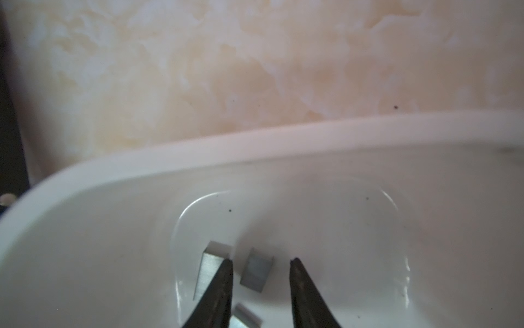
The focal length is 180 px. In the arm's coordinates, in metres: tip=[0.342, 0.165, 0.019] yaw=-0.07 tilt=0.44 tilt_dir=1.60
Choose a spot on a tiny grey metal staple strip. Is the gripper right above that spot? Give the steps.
Tiny grey metal staple strip: pixel (256, 272)
Spot straight below the gripper: (259, 260)
Offset right in the image ≈ -0.001 m
Offset up in the image ≈ -0.007 m
Image right, in the arm's axes = (cos(yaw), sin(yaw)) = (cos(-0.07), sin(-0.07)) = (0.998, -0.070)
Image up, in the arm's axes = (-sin(yaw), cos(yaw)) = (0.070, 0.998)
Move = offset right * image right + offset up * image up = -0.001 * (0.998, -0.070) + (-0.007) * (0.070, 0.998) = (-0.001, -0.007) m
Goal = tip + move = (0.342, 0.165) + (-0.001, -0.007) = (0.341, 0.158) m
Distance to move = sqrt((-0.001)^2 + (-0.007)^2) = 0.007 m
Lined up (within 0.02 m)? 0.007 < 0.02, so yes
